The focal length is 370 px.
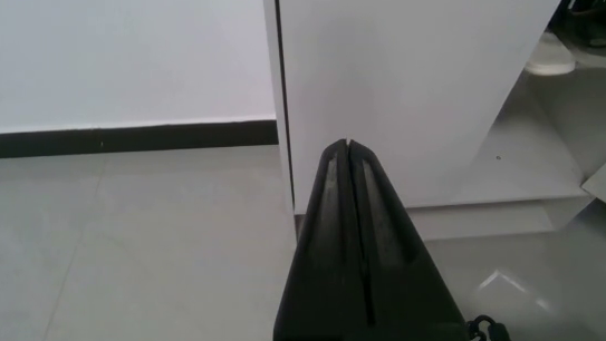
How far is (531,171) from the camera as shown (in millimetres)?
516

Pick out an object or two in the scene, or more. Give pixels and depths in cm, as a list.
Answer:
- floor [118, 253]: 58.6 cm

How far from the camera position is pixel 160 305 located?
1.781 ft

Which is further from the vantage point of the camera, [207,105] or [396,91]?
[207,105]

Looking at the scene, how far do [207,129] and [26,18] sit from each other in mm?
290

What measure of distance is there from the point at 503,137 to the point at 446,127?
0.241 meters

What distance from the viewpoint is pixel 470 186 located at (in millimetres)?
503

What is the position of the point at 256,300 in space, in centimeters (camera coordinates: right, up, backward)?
(-7.1, -19.6, -54.5)

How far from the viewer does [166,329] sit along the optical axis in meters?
0.526

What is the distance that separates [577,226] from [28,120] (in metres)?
0.972

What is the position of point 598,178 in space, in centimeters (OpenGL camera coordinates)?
(41.0, -1.2, -47.9)

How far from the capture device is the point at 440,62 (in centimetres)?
30.5

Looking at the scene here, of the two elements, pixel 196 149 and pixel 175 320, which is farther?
pixel 196 149

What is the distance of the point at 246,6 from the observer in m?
0.496

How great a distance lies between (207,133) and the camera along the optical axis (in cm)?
66.0

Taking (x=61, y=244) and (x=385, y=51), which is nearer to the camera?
(x=385, y=51)

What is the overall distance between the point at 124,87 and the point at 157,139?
11.0cm

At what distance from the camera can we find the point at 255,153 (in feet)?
2.221
